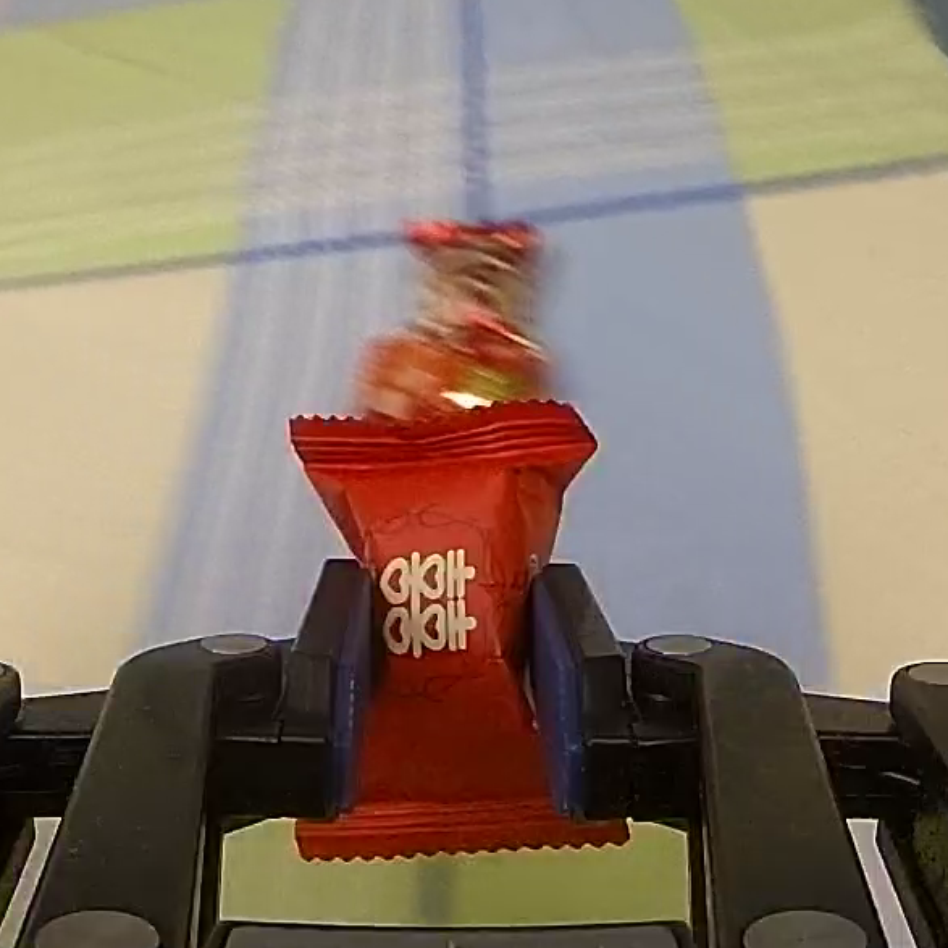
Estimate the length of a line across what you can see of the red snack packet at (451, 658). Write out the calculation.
Physical size ~ 5.3 cm
Edge pixels: (438, 422), (462, 849)
Size in the image = sqrt((462 - 438)**2 + (849 - 422)**2) = 428 px
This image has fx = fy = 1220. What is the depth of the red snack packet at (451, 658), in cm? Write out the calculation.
Distance = focal length * physical size / size in the image = 1220 * 5.3 / 428 = 15.1 cm
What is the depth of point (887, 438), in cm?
26.6
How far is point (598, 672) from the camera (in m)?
0.10
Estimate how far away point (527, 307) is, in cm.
31.6
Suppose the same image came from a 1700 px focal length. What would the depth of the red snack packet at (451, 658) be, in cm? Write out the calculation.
Distance = focal length * physical size / size in the image = 1700 * 5.3 / 428 = 21.1 cm
